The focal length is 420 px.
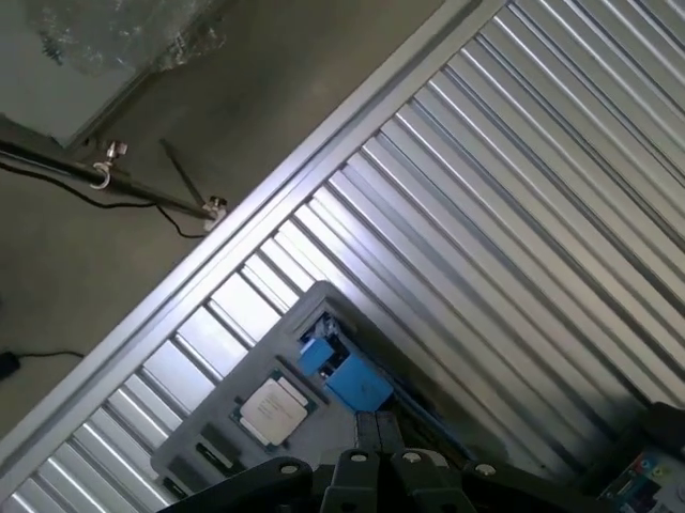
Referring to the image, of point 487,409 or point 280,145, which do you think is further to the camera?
point 280,145

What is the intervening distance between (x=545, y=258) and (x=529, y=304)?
41 mm

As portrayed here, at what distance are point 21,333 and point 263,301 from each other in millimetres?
1190

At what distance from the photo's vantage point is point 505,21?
358 millimetres

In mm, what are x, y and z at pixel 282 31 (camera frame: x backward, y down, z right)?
(-1224, -674, -175)

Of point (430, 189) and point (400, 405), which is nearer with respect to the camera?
point (400, 405)

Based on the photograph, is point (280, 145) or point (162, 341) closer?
point (162, 341)

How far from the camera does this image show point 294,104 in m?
1.21

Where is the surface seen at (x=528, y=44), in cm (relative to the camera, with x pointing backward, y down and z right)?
(-35.7, -18.6, 16.0)

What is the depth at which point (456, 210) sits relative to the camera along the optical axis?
1.152 ft

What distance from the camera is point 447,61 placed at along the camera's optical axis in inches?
13.99

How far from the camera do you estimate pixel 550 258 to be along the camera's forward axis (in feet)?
1.15

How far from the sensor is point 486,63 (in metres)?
0.36

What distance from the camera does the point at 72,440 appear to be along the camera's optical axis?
341 millimetres

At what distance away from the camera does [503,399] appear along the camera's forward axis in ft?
1.14

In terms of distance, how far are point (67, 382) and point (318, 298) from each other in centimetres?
21.5

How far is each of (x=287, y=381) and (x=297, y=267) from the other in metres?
0.09

